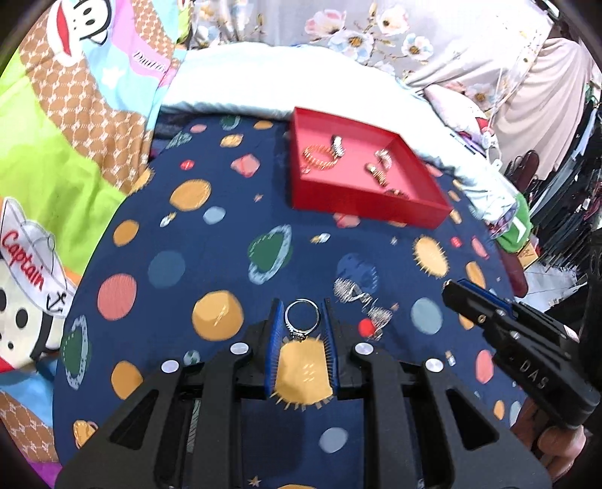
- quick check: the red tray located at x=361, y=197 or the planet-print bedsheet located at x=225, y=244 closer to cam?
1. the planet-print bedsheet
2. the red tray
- 1
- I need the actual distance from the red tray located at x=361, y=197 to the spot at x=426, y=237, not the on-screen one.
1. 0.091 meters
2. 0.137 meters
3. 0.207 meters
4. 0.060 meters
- 2
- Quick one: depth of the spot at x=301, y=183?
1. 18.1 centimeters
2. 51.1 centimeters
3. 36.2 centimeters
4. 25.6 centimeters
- 4
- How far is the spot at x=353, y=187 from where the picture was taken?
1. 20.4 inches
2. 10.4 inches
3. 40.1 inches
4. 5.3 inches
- 2
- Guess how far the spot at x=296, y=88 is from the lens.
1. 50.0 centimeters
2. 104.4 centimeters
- 1
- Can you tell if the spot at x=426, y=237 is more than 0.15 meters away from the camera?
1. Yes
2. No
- 1
